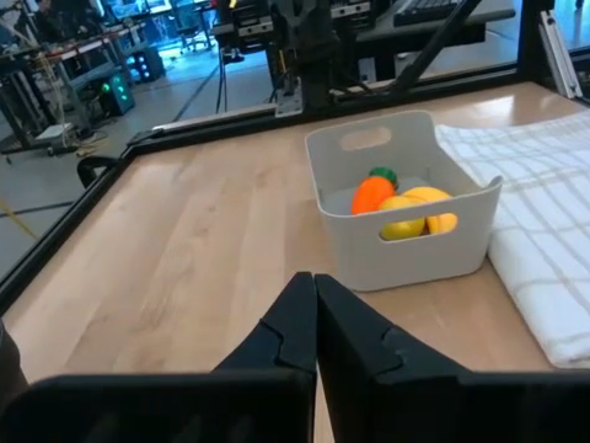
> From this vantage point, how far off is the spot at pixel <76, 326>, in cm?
Approx. 36.3 cm
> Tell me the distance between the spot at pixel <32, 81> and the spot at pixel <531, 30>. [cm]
Approx. 444.6 cm
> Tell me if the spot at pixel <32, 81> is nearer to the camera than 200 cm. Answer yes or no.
No
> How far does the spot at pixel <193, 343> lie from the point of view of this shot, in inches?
Approx. 12.6 in
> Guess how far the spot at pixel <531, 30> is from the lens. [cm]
Approx. 64.4 cm
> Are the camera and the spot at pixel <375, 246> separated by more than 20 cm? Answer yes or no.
Yes
